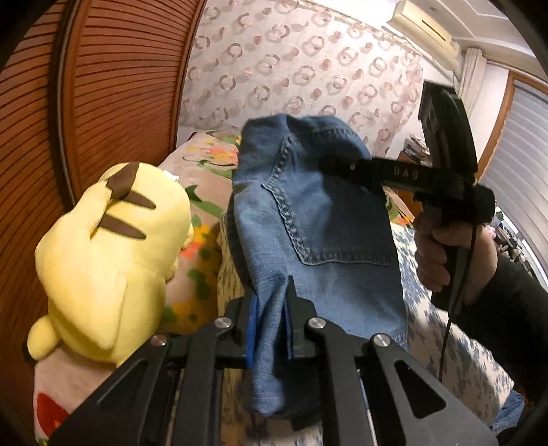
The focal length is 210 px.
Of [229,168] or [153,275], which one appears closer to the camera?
[153,275]

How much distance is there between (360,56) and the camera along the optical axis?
129.2 centimetres

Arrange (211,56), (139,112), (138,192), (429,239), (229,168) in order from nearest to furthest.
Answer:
(429,239), (138,192), (139,112), (229,168), (211,56)

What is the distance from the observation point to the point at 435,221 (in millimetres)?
147

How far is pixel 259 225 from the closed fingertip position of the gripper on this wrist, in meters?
0.039

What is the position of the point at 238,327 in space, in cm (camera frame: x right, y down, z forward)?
(-1.3, 3.9, 7.6)

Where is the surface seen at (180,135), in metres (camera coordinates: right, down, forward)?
(-0.907, -0.908, 1.794)

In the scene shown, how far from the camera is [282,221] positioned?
15.7cm

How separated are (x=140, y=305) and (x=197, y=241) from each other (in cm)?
25.0

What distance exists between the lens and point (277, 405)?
0.064 meters

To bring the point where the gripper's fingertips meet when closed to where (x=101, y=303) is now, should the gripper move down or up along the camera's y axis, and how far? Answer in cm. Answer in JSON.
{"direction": "down", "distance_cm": 5.7}

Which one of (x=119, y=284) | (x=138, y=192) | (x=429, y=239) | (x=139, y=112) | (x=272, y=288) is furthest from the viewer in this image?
(x=139, y=112)

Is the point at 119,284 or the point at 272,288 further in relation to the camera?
the point at 119,284

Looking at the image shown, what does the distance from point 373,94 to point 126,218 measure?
6.925 ft

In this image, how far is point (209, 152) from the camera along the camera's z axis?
2.932ft

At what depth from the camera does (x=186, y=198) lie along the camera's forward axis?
40.7 centimetres

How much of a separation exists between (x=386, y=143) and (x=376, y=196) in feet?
6.910

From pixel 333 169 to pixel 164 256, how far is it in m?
0.322

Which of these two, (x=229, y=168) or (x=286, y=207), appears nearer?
(x=286, y=207)

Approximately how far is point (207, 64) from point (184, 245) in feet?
5.734

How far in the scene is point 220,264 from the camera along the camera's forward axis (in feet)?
1.569

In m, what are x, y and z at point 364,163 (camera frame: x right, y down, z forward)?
(0.080, -0.056, 0.164)

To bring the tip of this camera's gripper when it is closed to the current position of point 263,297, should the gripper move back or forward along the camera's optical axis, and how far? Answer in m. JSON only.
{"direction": "back", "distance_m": 0.032}

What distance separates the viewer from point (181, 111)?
1626 millimetres

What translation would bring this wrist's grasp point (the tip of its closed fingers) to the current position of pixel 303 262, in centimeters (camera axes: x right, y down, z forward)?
(2.2, -1.1, 1.1)

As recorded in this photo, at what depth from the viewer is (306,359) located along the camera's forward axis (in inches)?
2.50

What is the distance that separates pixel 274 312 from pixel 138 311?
27.5 centimetres
